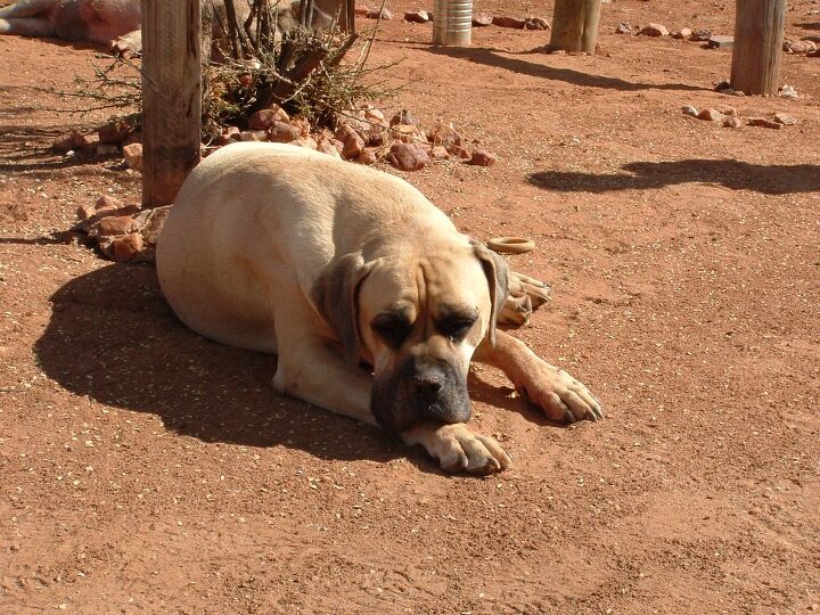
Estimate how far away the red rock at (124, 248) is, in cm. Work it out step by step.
Opposite edges: (101, 250), (144, 241)
Physical span ≈ 20.9 cm
Span in the image = √((144 - 101)² + (250 - 241)²) = 44 px
Focal length ≈ 1200 px
Distance = focal length · physical span / span in the image = 1200 · 20.9 / 44 = 570.0 cm
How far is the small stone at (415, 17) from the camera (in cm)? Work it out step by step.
Opposite edges: (404, 16), (431, 16)
Physical span ≈ 31.8 cm
Span in the image = 431 - 404 = 27 px
Distance = focal length · physical span / span in the image = 1200 · 31.8 / 27 = 1413.3 cm
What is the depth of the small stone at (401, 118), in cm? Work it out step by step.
Opposite edges: (390, 121), (417, 121)
Physical span ≈ 18.8 cm
Span in the image = 417 - 390 = 27 px
Distance = focal length · physical span / span in the image = 1200 · 18.8 / 27 = 835.6 cm
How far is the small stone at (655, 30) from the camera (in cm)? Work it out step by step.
Opposite edges: (640, 29), (669, 32)
Physical span ≈ 35.1 cm
Span in the image = √((669 - 640)² + (32 - 29)²) = 29 px
Distance = focal length · physical span / span in the image = 1200 · 35.1 / 29 = 1452.4 cm
